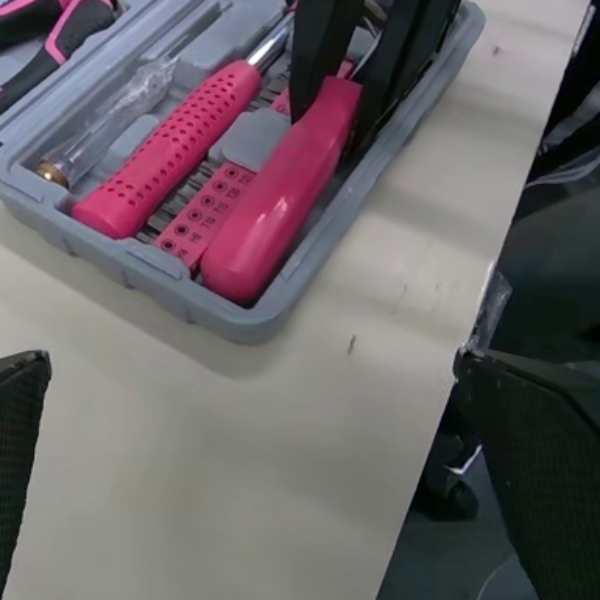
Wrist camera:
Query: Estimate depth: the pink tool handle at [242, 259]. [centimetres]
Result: approx. 18.8 cm
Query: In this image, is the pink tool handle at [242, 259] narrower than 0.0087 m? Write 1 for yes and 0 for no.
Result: 0
